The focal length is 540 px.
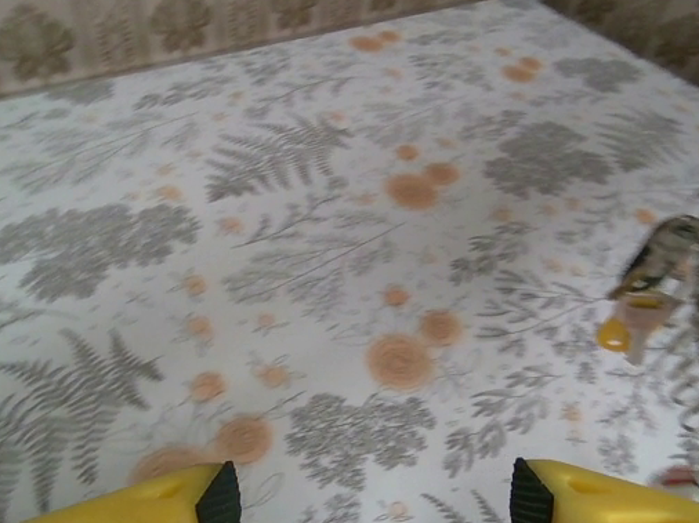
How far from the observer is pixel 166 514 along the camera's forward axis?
71mm

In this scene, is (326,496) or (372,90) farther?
(372,90)

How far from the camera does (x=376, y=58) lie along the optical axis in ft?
2.02

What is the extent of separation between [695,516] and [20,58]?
59.3 centimetres

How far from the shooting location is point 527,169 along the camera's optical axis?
0.50 meters

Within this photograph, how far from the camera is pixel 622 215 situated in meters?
0.47

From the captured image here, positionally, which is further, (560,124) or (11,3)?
(560,124)

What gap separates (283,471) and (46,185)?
11.16 inches

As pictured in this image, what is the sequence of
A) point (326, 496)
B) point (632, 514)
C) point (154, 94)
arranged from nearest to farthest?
point (632, 514)
point (326, 496)
point (154, 94)

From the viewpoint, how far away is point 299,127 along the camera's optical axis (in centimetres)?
50.1

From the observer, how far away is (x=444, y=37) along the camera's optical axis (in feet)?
2.23

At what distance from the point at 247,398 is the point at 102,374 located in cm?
8.3

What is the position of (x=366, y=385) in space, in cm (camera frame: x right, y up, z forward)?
(1.0, -7.5, 32.1)

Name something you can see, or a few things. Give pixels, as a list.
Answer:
- yellow-headed key (620, 330)

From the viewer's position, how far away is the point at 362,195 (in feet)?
1.46

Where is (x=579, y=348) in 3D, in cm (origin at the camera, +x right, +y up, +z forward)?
(15.8, -6.0, 36.1)

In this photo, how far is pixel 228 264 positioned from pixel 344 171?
142mm

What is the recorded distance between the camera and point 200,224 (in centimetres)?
39.9
